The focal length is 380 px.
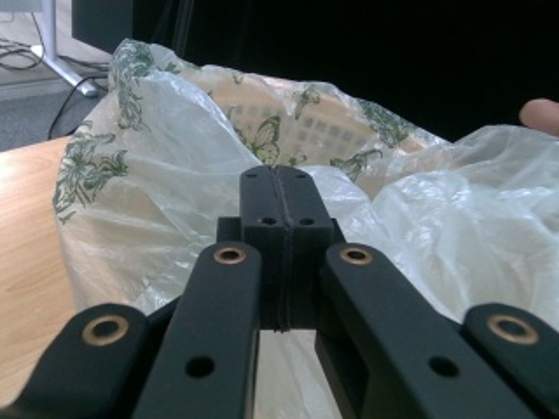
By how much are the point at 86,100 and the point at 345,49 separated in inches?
48.08

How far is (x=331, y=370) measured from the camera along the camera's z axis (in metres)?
0.077

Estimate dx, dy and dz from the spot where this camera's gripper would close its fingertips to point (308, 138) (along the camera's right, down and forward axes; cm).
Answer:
(2.6, -5.0, 18.9)

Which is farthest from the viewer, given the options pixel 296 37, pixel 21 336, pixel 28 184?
pixel 296 37

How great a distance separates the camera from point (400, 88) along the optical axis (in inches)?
49.59

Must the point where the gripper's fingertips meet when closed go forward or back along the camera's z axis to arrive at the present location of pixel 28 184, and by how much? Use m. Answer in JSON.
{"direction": "forward", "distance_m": 0.352}

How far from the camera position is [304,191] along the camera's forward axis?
0.108 metres

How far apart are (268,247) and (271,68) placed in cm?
162.1

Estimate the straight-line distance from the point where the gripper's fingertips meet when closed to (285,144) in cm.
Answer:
19.3

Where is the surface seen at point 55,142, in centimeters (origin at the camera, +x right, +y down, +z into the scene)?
(-33.1, -9.9, 53.3)

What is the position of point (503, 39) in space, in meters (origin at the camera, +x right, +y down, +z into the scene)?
(0.586, -0.447, 1.037)

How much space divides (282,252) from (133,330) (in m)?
0.040

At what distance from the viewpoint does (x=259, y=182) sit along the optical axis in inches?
4.54

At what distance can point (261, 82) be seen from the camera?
277mm

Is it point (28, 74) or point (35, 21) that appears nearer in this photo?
point (28, 74)

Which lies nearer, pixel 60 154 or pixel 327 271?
pixel 327 271

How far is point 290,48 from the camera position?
150.4 centimetres

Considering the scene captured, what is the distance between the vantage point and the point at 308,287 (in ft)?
0.302

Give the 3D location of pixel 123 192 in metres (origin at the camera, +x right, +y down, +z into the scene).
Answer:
(-0.077, -0.008, 0.182)

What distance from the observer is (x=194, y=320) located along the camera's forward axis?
0.060 metres

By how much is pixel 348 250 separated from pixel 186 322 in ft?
0.127

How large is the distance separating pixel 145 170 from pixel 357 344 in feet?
0.483

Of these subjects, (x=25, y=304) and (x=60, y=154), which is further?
(x=60, y=154)

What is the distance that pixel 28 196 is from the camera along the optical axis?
1.464 ft

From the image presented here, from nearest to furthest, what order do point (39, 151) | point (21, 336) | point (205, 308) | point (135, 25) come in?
point (205, 308) < point (21, 336) < point (39, 151) < point (135, 25)

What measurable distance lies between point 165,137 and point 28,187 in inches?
14.79

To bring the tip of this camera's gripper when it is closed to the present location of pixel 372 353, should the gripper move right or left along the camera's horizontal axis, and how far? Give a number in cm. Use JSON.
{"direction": "right", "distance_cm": 1.8}
